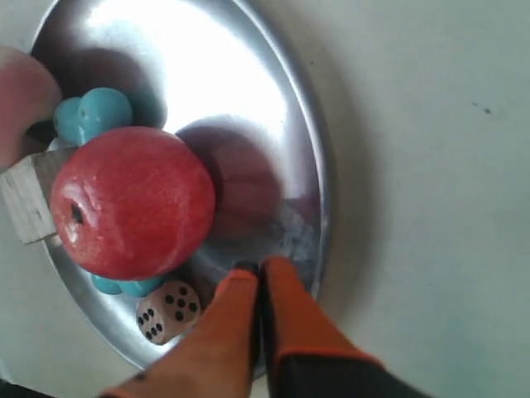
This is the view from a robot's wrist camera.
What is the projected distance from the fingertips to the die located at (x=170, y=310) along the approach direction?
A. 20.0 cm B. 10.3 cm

B.

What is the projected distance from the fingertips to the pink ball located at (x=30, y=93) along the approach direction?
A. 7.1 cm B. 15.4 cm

B.

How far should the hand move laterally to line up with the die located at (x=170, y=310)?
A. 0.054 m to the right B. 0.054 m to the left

B.

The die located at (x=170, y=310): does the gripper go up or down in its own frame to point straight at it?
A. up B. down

B.

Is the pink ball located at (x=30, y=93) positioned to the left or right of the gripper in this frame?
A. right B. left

B.

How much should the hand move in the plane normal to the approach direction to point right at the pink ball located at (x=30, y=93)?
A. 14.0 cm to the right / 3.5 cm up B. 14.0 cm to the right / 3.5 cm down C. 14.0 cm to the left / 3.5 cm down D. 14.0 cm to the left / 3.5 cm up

D.

